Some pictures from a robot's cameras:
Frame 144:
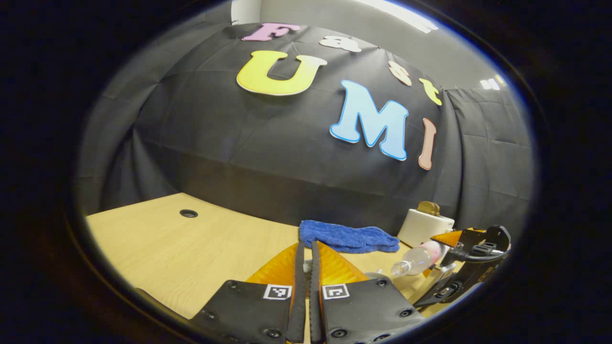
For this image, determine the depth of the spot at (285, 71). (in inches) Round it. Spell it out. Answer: nineteen inches
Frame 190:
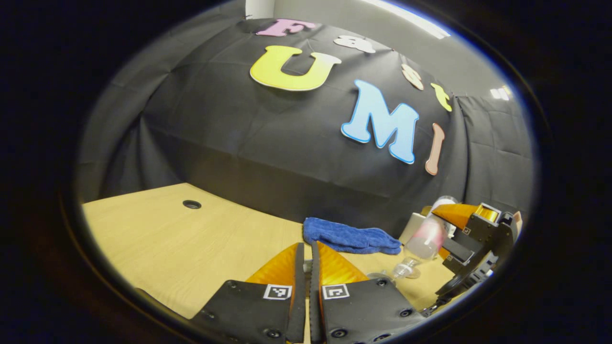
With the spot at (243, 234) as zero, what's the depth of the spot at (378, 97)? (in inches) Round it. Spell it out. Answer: eight inches
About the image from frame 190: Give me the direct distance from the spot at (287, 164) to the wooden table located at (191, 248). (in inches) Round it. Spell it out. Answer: sixteen inches
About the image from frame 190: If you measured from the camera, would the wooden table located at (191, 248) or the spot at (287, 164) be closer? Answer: the wooden table located at (191, 248)
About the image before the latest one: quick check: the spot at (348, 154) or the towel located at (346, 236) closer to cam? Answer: the towel located at (346, 236)
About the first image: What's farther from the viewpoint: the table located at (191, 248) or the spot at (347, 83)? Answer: the spot at (347, 83)
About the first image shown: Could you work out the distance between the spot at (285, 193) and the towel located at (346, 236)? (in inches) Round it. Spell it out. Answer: ten inches
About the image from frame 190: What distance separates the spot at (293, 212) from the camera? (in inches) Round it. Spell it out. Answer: twenty-one inches
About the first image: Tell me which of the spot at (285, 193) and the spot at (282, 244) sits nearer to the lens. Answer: the spot at (282, 244)
